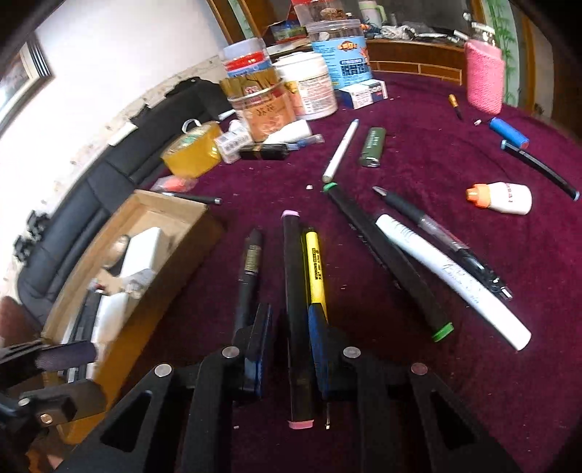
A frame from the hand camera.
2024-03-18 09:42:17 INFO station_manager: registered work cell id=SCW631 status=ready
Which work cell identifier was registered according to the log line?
The registered work cell identifier is SCW631.

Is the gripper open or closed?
The gripper appears to be open.

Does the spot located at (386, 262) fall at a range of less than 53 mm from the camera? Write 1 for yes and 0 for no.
0

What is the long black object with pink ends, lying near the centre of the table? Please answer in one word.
Marker

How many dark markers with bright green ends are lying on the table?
One marker

